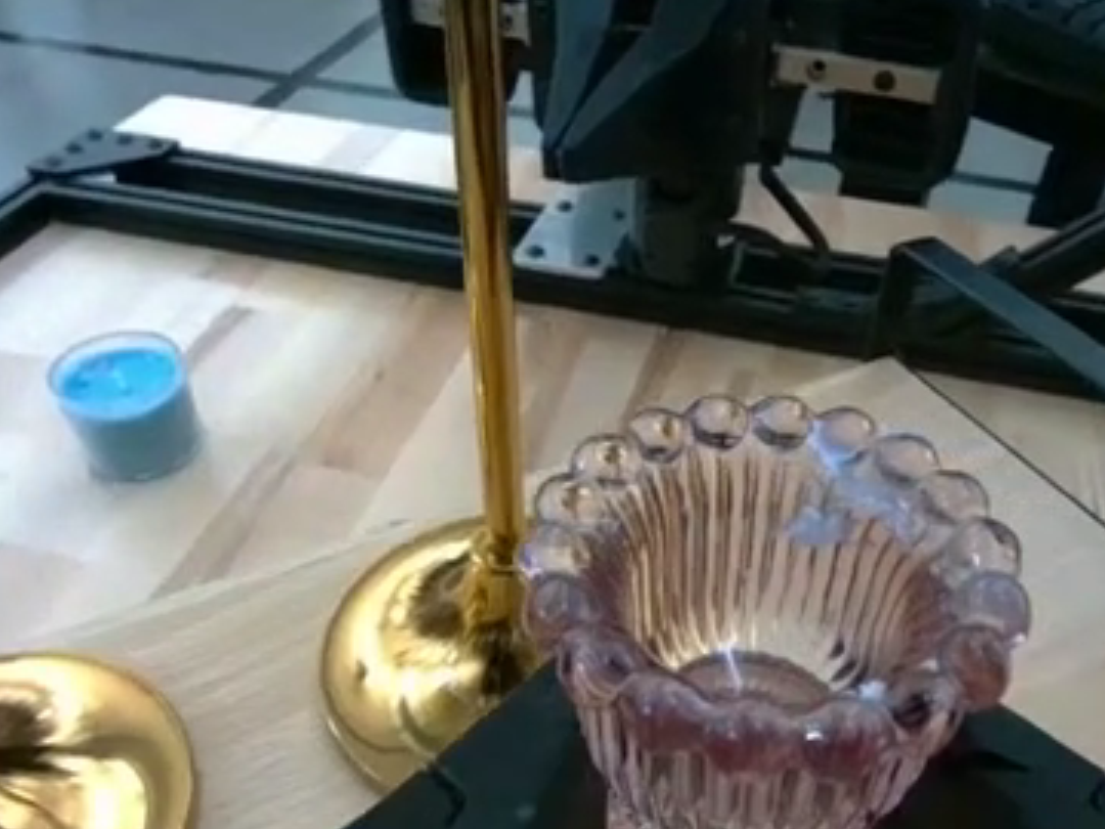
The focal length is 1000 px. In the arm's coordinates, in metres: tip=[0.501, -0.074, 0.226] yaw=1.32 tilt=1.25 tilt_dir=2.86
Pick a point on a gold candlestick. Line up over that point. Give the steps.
Gold candlestick: at (428, 649)
Spot straight below the gripper: (735, 689)
Offset right in the image ≈ -0.043 m
Offset up in the image ≈ 0.046 m
Image right, in the arm's axes = (cos(yaw), sin(yaw)) = (cos(1.32), sin(1.32)) = (0.248, 0.969)
Image up, in the arm's axes = (-sin(yaw), cos(yaw)) = (-0.969, 0.248)
Move = offset right · image right + offset up · image up = -0.043 · (0.248, 0.969) + 0.046 · (-0.969, 0.248) = (-0.055, -0.030) m
Goal = tip + move = (0.501, -0.074) + (-0.055, -0.030) = (0.446, -0.104) m
Distance to move = √((-0.055)² + (-0.030)²) = 0.063 m
Lined up before moving (within 0.02 m)? 0.063 ≥ 0.02, so no
